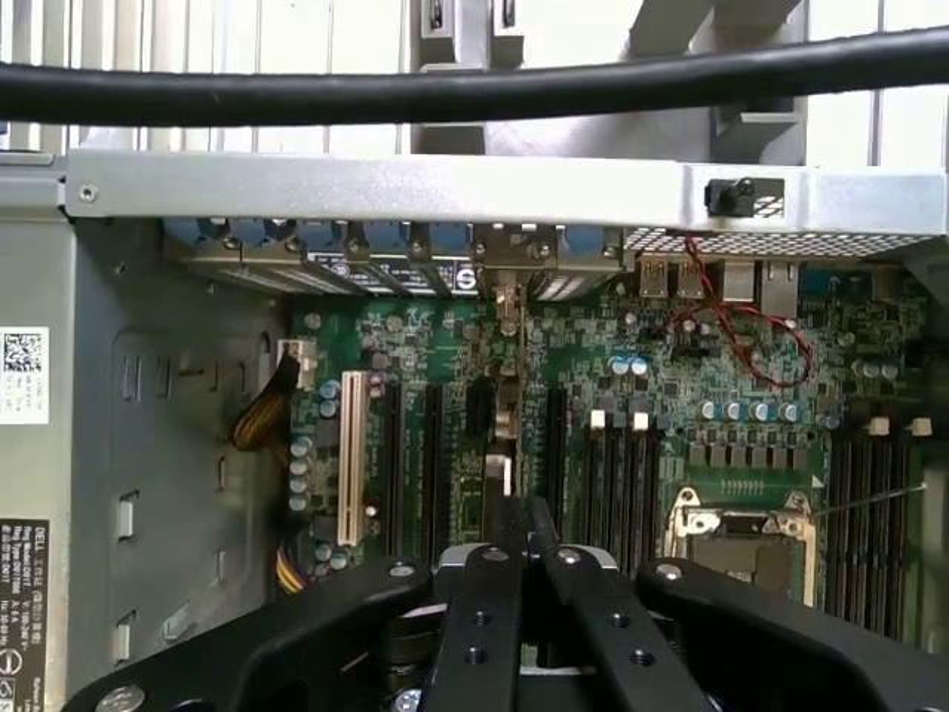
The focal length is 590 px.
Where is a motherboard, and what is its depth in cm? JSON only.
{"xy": [611, 404], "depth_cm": 29.1}
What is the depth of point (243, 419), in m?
0.23
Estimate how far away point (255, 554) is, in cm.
28.1
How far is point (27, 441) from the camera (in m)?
0.15
